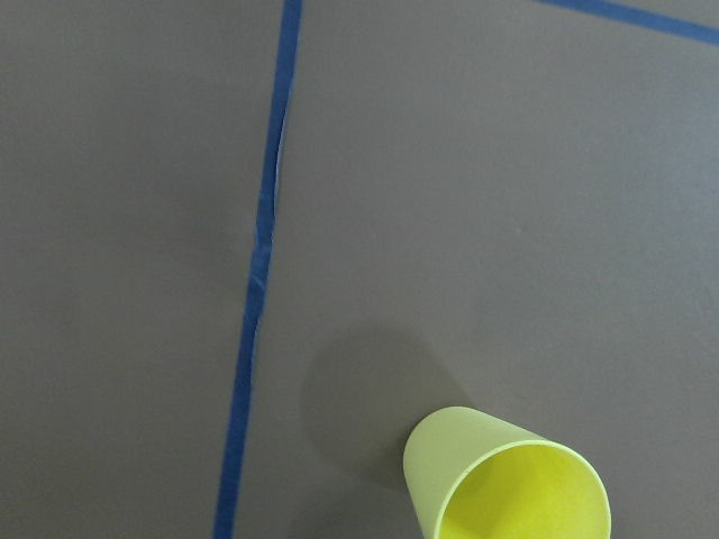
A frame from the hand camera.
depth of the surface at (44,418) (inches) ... 9.8
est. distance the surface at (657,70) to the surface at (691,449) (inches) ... 9.2
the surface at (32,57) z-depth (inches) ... 9.6
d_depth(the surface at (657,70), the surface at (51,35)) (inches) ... 2.6
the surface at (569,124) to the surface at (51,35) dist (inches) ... 10.7
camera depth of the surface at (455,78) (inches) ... 11.2
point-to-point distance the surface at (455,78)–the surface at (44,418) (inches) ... 10.7
